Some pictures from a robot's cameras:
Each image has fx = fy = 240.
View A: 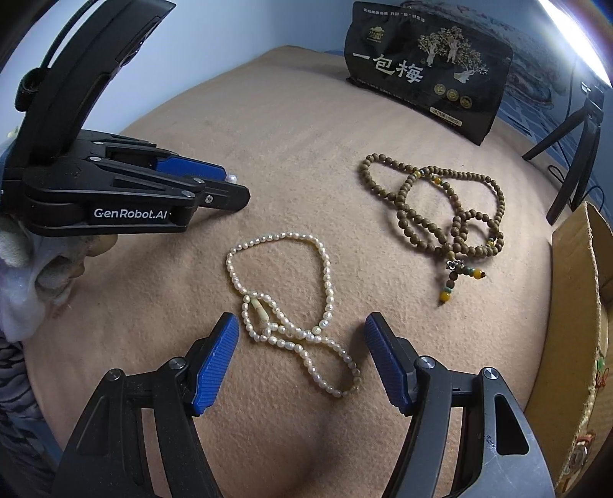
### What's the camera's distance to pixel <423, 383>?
It's 6.3 centimetres away.

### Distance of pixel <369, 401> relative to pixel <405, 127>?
My estimate is 26.4 centimetres.

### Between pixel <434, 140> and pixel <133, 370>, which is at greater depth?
Pixel <434, 140>, by depth.

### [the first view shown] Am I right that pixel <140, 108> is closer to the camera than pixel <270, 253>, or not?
no

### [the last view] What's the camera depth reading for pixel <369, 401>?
Looks like 10.0 centimetres.

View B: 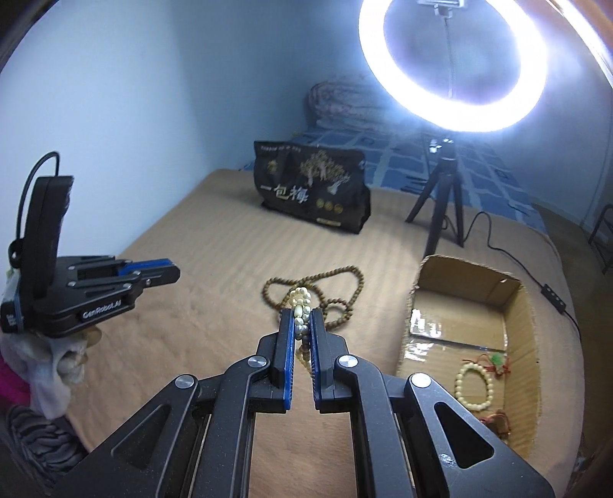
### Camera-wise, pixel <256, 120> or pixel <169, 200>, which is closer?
That would be pixel <169, 200>.

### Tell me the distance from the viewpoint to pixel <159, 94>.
Approximately 40.2 centimetres.

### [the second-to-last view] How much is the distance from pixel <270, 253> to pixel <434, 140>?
Around 21.8 centimetres.

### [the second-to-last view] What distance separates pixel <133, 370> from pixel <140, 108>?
That's roughly 42.0 centimetres.

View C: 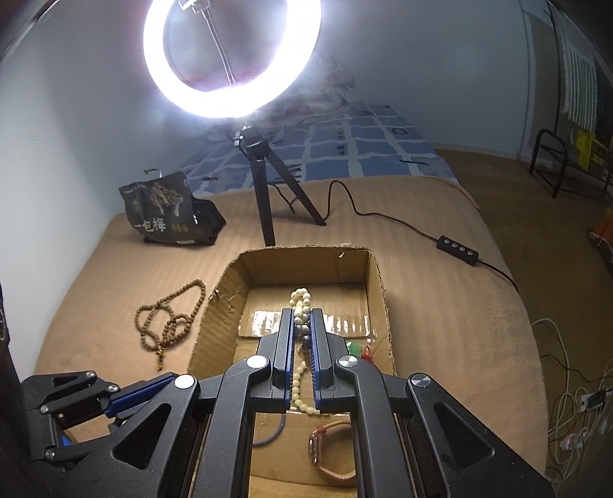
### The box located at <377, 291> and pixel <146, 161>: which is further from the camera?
It would be pixel <146, 161>.

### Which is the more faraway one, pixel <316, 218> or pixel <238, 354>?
Pixel <316, 218> is deeper.

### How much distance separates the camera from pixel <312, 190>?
Maybe 49.0 centimetres.

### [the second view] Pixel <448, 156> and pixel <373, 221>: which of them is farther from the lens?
It would be pixel <373, 221>.

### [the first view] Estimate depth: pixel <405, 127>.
22.1 centimetres or so.

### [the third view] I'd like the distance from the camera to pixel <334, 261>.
Roughly 27.5 centimetres.

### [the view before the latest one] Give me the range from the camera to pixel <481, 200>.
Looks like 49.6 centimetres.

